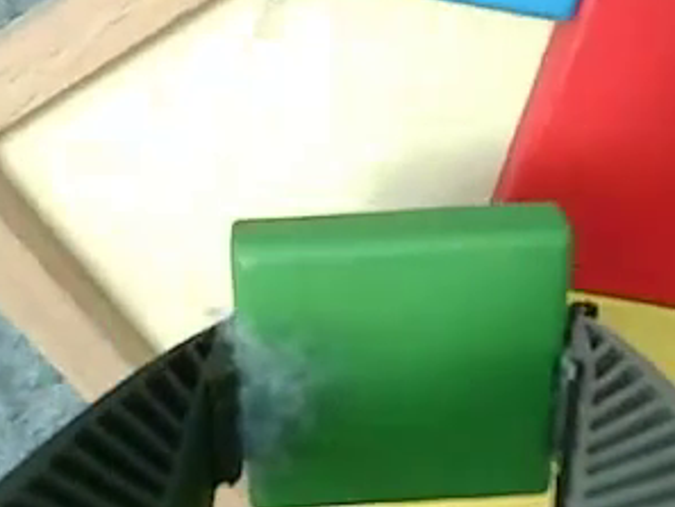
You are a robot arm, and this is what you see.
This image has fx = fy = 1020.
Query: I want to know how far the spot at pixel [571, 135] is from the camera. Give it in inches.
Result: approx. 5.3in
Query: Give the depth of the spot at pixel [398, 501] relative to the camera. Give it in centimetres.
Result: approx. 13.3cm
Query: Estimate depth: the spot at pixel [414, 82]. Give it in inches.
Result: approx. 5.4in
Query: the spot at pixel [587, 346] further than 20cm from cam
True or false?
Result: false
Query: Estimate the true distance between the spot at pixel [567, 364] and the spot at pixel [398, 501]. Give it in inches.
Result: approx. 1.2in
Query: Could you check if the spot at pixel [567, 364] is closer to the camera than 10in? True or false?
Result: true
